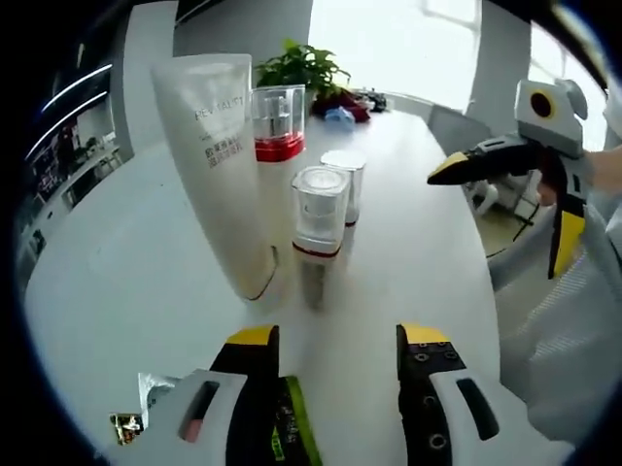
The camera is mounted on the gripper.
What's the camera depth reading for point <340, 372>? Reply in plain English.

13.7 centimeters, roughly.

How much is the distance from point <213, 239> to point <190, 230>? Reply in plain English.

My estimate is 19.0 centimeters.

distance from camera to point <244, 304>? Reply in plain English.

Depth: 17.2 centimeters.

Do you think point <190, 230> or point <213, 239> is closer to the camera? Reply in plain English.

Looks like point <213, 239>.

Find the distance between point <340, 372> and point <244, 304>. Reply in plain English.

Just about 10.4 centimeters.

